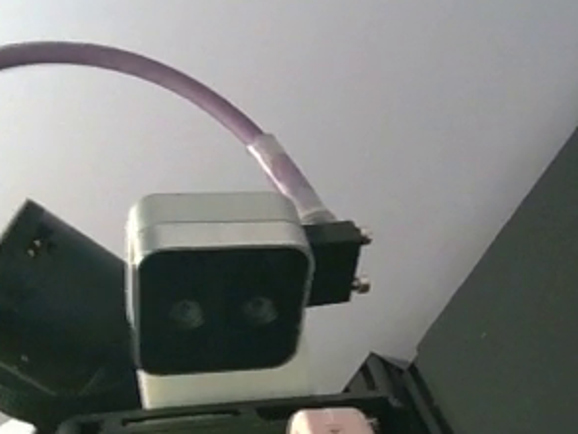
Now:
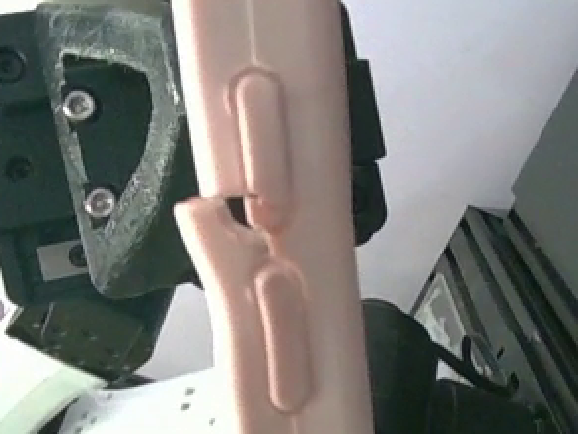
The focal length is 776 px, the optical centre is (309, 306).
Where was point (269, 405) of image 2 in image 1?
moved
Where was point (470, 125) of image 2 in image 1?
[382, 279]
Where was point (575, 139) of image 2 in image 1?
[481, 315]
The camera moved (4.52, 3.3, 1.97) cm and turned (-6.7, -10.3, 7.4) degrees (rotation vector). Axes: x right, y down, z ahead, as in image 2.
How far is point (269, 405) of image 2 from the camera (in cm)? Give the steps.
Same point in image 1: it moved, so can't triangulate
Depth ≈ 6.9 cm
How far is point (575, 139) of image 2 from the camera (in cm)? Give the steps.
Same point in image 1: (481, 315)
Lens distortion: small
Corrected for the turn = (481, 315) rotated by (6.7, 10.3, -7.4) degrees = (630, 189)
Disparity in x = 630 − 575 = 55 px
Pixels from centre = 630 − 309 = 321 px
Depth = (focal length × move right − pixels from centre × move ahead) ÷ disparity = (776 × 4.52 − 321 × 1.97) ÷ 55 = (3507.52 − 632.37) ÷ 55 = 2875.15 ÷ 55 = 52.3 cm
